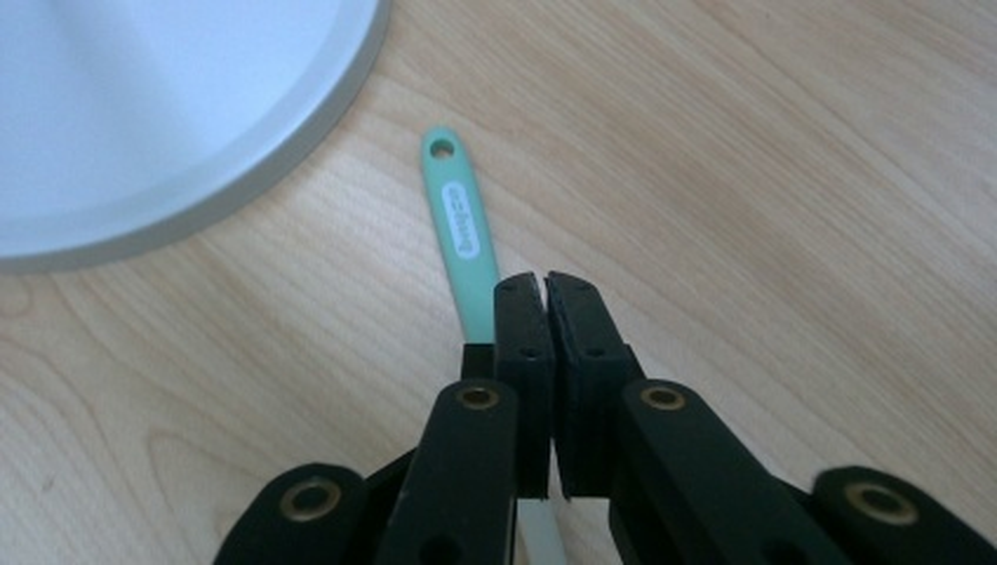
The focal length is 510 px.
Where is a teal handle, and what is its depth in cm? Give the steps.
Location: (457, 217)
Edge pixels: (438, 242), (488, 228)
Size in pixels = √((488 − 438)² + (242 − 228)²) = 52 px
Physical size ≈ 1.5 cm
Depth = focal length × physical size / size in pixels = 510 × 1.5 / 52 = 14.7 cm
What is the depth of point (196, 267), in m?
0.151
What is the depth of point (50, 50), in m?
0.161
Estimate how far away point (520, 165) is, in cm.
16.3
